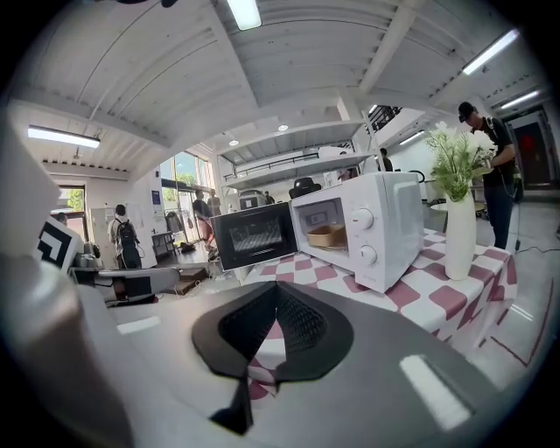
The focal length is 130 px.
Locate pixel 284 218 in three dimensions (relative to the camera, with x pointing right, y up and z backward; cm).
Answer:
(2.8, 0.8, -58.6)

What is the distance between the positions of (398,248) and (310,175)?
1942 millimetres

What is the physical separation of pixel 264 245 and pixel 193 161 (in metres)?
6.625

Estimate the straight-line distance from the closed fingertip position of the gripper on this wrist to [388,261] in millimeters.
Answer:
241

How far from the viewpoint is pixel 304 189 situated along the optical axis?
1970 mm

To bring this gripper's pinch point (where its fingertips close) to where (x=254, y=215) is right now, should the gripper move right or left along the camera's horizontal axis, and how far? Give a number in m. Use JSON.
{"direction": "left", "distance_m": 0.097}

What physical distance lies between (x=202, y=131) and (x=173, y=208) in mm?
3394

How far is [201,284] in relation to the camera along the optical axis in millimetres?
1997

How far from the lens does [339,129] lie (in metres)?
1.406

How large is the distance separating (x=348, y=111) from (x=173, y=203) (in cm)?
571.0

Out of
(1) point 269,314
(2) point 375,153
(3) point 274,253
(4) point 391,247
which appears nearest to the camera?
(1) point 269,314

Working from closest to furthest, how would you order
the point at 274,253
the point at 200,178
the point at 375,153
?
the point at 274,253
the point at 375,153
the point at 200,178

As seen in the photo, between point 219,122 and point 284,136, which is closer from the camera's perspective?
point 284,136

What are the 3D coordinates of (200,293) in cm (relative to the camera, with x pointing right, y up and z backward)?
(-120.4, -114.0, -172.3)

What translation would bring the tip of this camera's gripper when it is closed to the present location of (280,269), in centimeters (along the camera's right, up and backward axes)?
(1.4, -13.9, -38.3)

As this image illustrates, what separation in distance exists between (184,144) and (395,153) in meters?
6.240

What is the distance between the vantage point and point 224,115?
1.842 meters

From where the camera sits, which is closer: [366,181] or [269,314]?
[269,314]

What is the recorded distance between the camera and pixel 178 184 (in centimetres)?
439.5

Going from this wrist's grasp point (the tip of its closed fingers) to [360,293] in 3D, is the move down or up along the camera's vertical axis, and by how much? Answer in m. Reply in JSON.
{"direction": "down", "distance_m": 0.117}

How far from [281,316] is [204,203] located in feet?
11.597

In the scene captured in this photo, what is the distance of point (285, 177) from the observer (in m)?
1.823

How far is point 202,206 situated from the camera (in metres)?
2.978

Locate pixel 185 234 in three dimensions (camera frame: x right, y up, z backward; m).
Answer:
(-3.392, -0.543, -4.259)

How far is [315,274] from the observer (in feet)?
1.308

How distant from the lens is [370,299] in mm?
225

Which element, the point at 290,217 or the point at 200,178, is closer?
the point at 290,217
